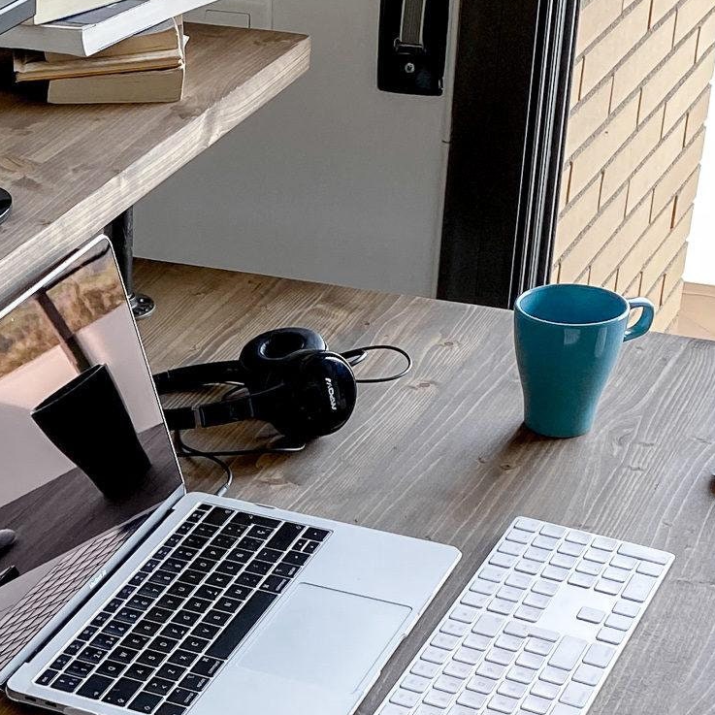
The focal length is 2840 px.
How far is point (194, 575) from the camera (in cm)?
172.9
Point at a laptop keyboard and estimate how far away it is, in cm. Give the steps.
Location: (183, 611)
Opposite edges: (81, 697), (294, 522)
Apparent size = sqrt((294 - 81)**2 + (697 - 522)**2) = 276 px
Real size ~ 16.4 cm
Distance = focal length * real size / apparent size = 2840 * 16.4 / 276 = 168.8 cm
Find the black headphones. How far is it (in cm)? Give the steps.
Location: (271, 387)
Opposite edges: (159, 391), (356, 379)
Apparent size = sqrt((356 - 159)**2 + (391 - 379)**2) = 197 px
Real size ~ 13.1 cm
Distance = focal length * real size / apparent size = 2840 * 13.1 / 197 = 188.9 cm
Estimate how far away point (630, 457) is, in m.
1.865
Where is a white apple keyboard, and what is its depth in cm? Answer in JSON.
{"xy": [489, 703], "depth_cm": 161.9}
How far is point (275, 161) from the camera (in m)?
2.317
